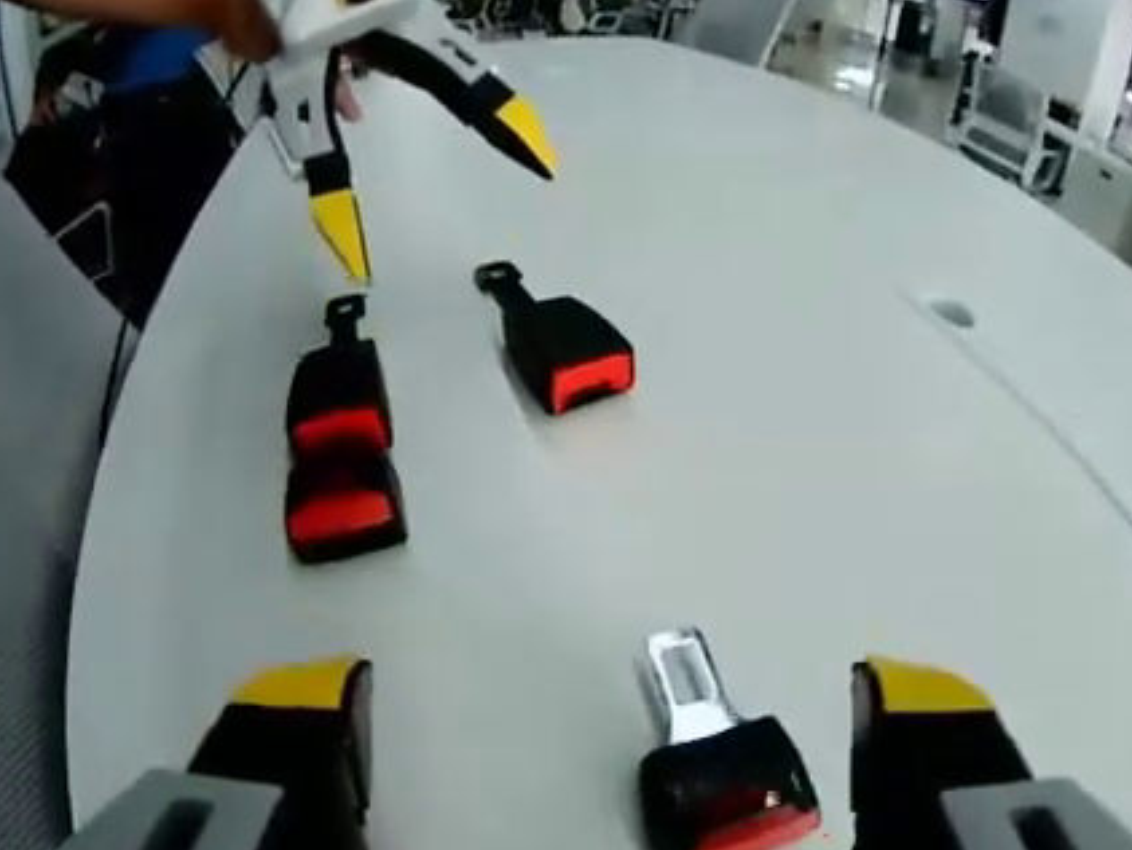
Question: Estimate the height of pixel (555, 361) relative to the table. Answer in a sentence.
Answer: Measured up from the table, pixel (555, 361) is at 3.0 centimetres.

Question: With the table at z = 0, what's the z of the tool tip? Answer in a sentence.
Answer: To bring its tips level with the table, the hand must descend 6.6 centimetres.

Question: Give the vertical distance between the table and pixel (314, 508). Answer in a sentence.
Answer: Pixel (314, 508) is 2.8 centimetres above the table.

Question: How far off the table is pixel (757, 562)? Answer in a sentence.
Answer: Relative to the table, the height of pixel (757, 562) is 0.0 centimetres.

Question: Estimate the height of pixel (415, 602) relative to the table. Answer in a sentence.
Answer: Pixel (415, 602) is 0.0 centimetres above the table.

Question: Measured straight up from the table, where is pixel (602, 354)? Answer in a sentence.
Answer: Pixel (602, 354) is 3.0 centimetres above the table.

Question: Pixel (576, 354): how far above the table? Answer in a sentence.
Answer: Relative to the table, the height of pixel (576, 354) is 3.0 centimetres.

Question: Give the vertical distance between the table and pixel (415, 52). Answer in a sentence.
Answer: Pixel (415, 52) is 16.4 centimetres above the table.

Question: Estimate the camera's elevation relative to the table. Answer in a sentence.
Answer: The lens's height over the table is 19.7 centimetres.

